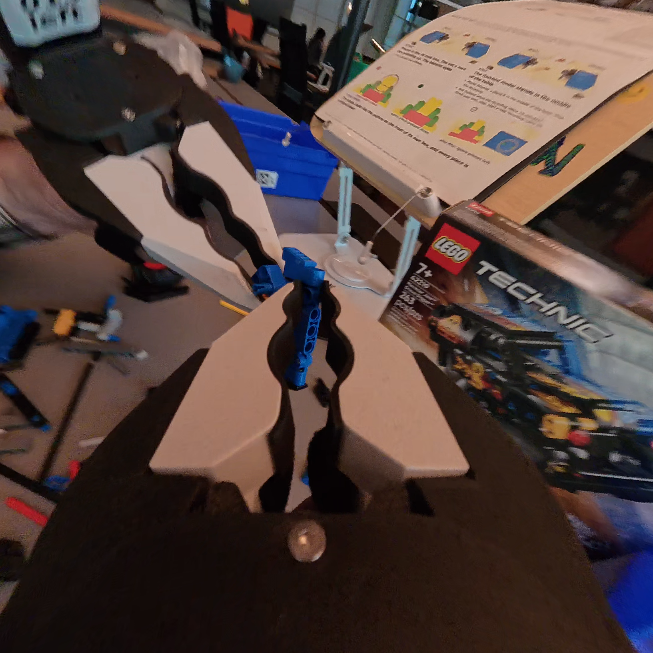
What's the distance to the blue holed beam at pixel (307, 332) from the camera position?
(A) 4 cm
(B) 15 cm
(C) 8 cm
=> (B) 15 cm
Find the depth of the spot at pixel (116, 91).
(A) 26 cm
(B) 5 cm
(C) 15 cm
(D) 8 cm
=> (C) 15 cm
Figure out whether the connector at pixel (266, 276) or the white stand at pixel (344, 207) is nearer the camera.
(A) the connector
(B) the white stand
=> (A) the connector
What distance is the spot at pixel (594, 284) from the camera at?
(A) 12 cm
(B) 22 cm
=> (B) 22 cm
